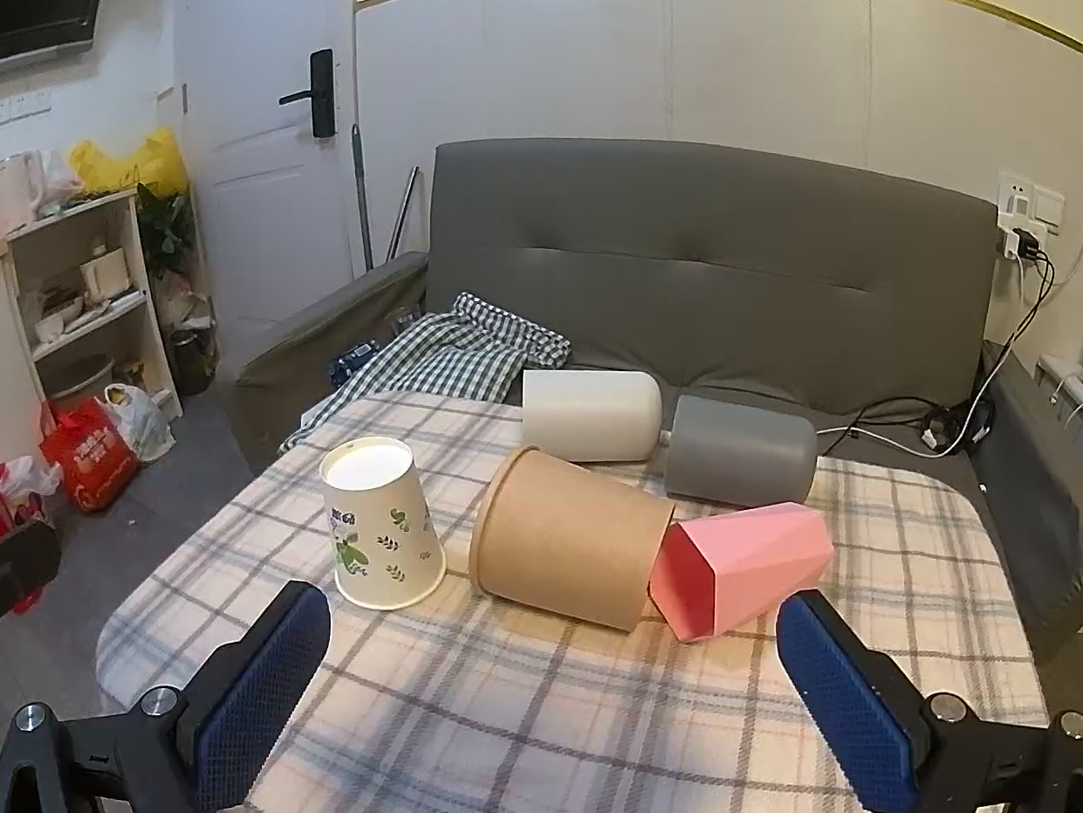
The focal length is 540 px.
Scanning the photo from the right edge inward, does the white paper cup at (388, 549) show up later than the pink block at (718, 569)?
Yes

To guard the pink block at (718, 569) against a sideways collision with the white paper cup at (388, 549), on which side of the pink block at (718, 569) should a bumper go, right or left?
Left

